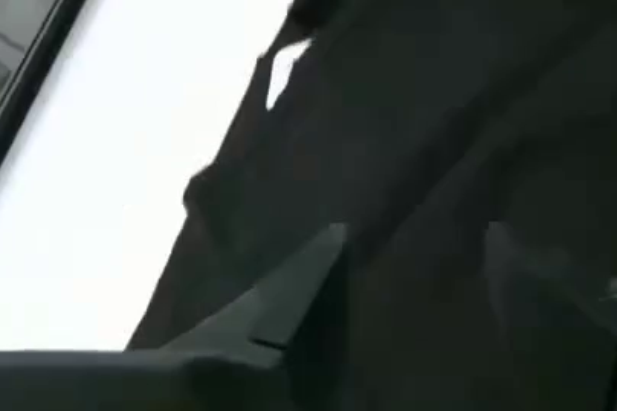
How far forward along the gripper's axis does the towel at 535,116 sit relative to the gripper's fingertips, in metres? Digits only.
0.106
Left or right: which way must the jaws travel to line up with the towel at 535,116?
right
